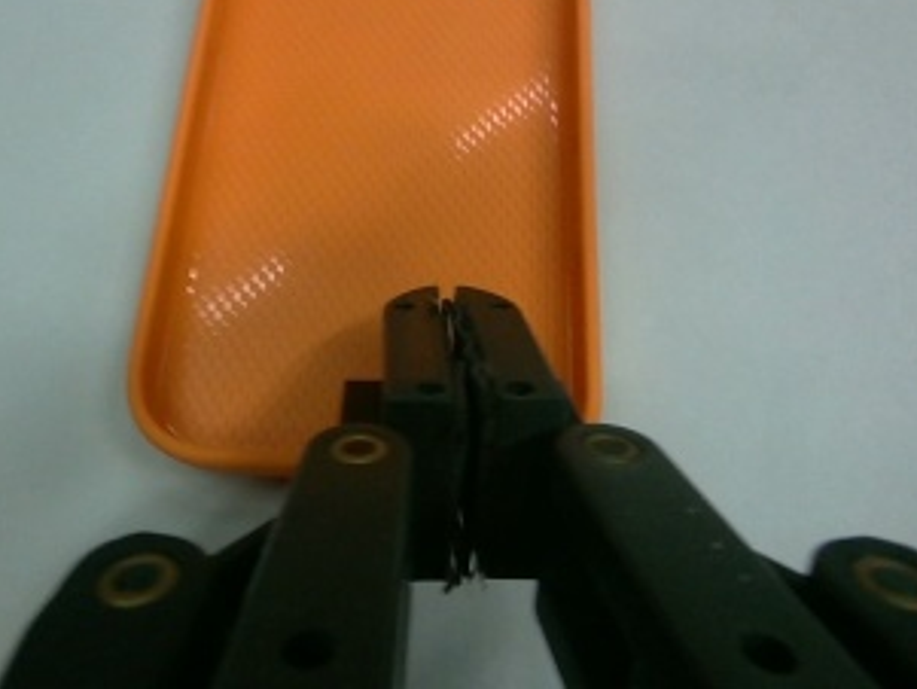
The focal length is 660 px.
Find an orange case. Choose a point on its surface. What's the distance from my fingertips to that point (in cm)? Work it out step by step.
Where the fingertips would meet: pixel (440, 368), depth ≈ 11.4 cm
Orange case: pixel (385, 147), depth ≈ 12.9 cm
Ahead = object depth - fingertip depth = 12.9 - 11.4 = 1.5 cm
Right of the fingertips ≈ -0.9 cm
Down from the fingertips ≈ -4.2 cm
Straight-line distance = √(ahead² + right² + down²) = √(1.5² + (-0.9)² + (-4.2)²) = 4.5 cm
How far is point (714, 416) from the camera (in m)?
0.113
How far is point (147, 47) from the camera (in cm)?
13.9
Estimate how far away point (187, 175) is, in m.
0.123
